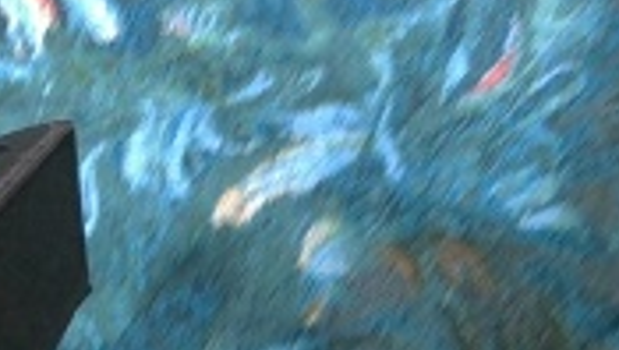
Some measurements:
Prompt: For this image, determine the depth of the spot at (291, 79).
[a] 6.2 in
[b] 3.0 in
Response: a

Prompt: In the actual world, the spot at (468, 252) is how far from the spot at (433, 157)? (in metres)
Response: 0.020 m

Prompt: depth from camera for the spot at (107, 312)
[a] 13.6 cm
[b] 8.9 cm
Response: a

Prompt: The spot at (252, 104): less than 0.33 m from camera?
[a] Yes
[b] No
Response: a

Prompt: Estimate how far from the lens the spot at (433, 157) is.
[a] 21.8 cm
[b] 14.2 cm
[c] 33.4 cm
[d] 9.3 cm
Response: b

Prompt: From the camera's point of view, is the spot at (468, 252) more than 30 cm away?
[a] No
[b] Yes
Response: a

